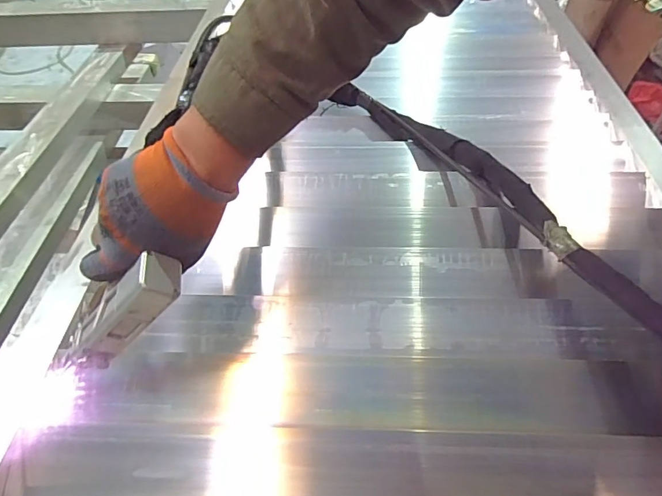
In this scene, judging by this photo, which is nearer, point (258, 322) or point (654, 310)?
point (654, 310)

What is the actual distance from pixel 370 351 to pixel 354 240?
6.41 inches

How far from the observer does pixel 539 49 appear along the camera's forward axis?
866 mm

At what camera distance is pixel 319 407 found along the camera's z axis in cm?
44.2

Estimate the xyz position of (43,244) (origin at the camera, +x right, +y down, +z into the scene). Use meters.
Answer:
(-0.661, -0.009, 1.001)

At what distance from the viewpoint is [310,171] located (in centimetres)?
67.1

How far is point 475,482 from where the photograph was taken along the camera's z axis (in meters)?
0.391

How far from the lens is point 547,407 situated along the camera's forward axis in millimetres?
426

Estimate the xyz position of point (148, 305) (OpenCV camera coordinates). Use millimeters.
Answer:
(-144, 46, 342)

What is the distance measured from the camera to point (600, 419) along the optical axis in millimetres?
420

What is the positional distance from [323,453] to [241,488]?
0.082 m

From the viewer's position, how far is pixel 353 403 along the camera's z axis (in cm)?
44.3

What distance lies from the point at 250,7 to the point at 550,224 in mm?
399

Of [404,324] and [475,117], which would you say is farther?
[475,117]

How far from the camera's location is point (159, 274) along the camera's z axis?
13.52 inches

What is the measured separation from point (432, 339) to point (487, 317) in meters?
0.068

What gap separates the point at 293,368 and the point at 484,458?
20.3 centimetres

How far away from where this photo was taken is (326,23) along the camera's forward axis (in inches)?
12.12

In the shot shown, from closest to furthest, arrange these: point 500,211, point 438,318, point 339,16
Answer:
point 339,16 → point 438,318 → point 500,211

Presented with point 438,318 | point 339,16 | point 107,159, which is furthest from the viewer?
point 107,159

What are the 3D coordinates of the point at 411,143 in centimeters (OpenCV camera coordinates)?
(12.9, -16.6, 67.9)

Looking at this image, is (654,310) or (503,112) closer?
(654,310)

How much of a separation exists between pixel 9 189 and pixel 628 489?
3.677 ft
